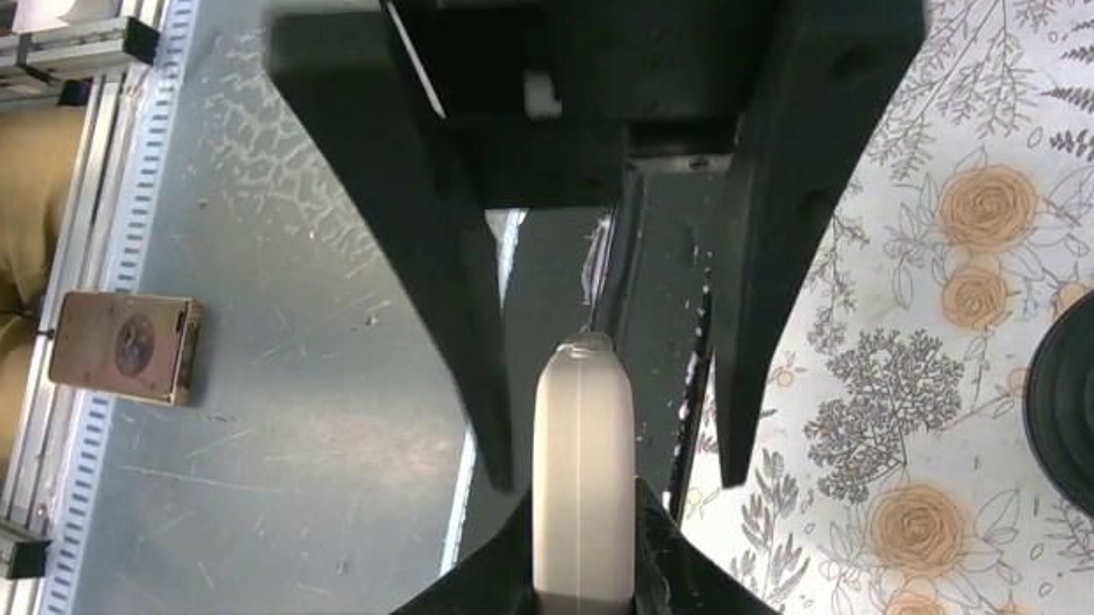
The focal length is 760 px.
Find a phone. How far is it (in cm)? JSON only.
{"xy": [125, 335], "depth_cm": 57.1}
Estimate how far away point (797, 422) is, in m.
0.36
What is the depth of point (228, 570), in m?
0.51
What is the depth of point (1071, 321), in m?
0.31
